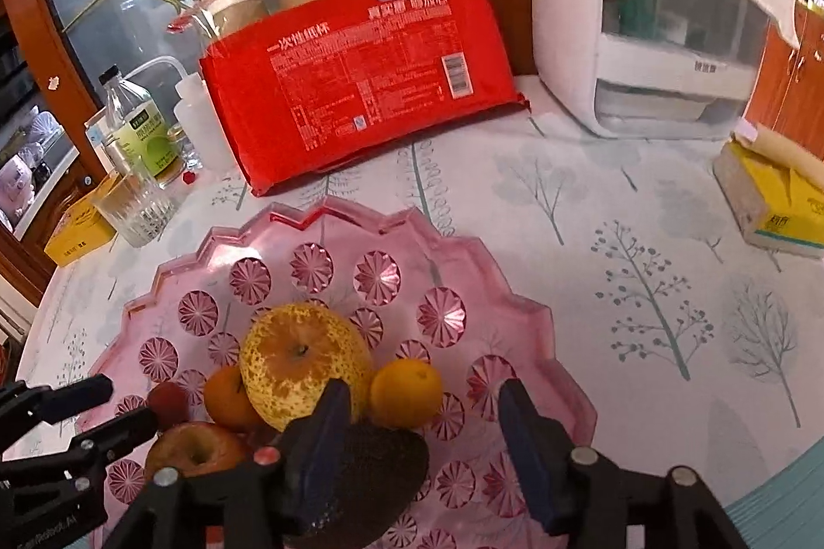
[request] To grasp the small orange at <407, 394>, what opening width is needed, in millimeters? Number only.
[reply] 33
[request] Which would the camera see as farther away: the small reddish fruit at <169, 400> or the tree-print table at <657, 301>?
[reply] tree-print table
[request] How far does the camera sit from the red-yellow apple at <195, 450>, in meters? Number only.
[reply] 0.133
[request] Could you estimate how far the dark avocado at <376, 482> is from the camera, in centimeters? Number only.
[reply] 12.8
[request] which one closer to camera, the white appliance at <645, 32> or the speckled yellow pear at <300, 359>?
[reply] speckled yellow pear
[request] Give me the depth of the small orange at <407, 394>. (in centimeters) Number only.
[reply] 14.9
